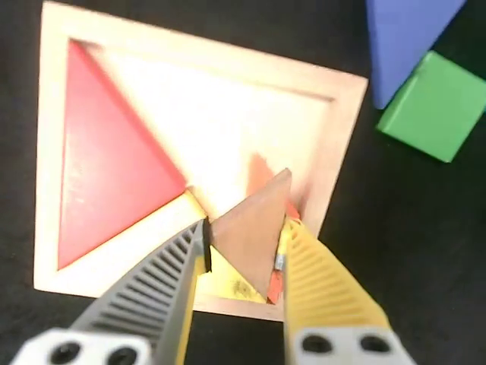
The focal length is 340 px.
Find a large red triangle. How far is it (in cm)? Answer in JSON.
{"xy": [107, 160], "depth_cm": 14.0}
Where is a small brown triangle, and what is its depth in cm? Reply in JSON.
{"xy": [258, 214], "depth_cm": 12.3}
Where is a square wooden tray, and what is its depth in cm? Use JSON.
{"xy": [198, 53], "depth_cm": 13.1}
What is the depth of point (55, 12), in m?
0.12
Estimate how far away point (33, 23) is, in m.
0.12
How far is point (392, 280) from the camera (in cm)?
17.1
